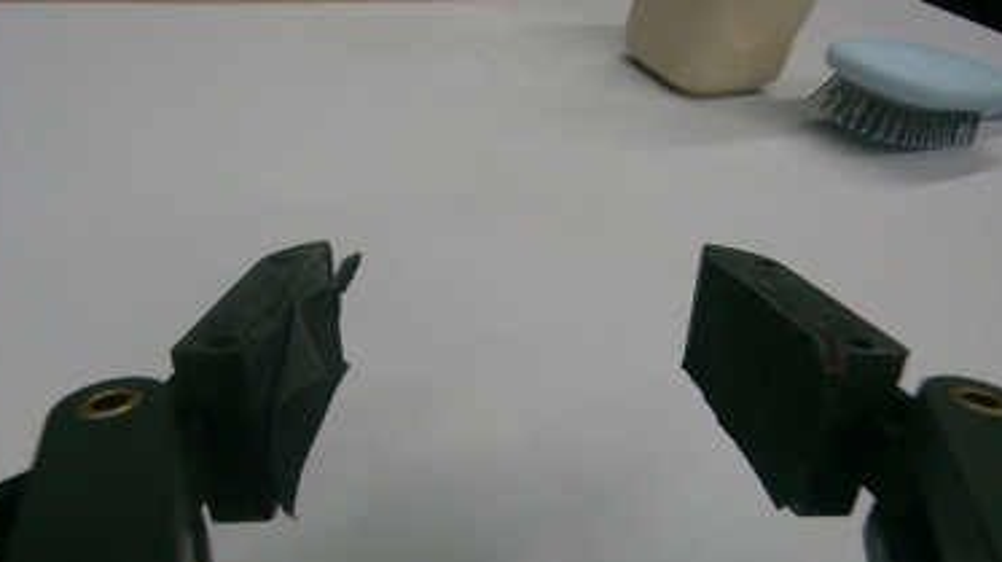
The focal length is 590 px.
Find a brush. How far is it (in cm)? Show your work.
Location: (906, 95)
Edges: (926, 149), (942, 48)
Apparent span = √((942 - 926)² + (149 - 48)²) = 102 px
Actual span ≈ 5.3 cm
Distance from the camera = focal length × actual span / apparent span = 590 × 5.3 / 102 = 30.7 cm
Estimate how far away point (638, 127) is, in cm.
30.9
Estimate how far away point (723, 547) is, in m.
0.142
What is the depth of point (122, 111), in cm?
25.8
